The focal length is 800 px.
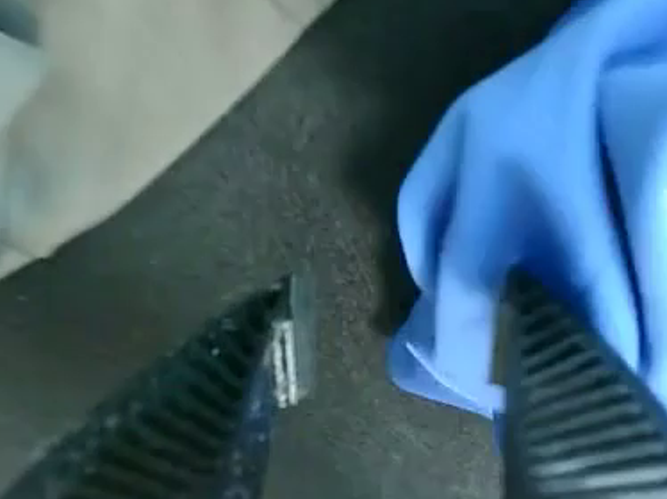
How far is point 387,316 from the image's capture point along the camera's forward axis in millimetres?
216

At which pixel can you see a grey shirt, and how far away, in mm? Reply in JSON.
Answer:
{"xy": [24, 40], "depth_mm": 179}

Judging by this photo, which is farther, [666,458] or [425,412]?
[425,412]

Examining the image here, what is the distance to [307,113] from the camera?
7.38 inches

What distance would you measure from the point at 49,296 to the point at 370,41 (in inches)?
4.04

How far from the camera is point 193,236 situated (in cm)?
20.3

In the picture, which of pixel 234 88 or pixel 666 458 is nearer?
pixel 666 458

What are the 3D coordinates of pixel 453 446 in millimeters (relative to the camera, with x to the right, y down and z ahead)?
(35, 58, 239)

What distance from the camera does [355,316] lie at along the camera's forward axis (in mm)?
215

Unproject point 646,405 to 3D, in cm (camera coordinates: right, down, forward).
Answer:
(3.8, 1.9, 9.6)

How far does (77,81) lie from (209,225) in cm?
4.5

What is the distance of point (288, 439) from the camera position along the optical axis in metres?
0.235

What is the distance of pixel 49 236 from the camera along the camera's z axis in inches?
7.91

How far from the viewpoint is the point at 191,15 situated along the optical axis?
176 millimetres

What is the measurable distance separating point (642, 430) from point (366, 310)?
0.411 feet

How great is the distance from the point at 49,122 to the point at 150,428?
0.111m

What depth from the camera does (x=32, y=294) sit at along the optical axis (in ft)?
0.686
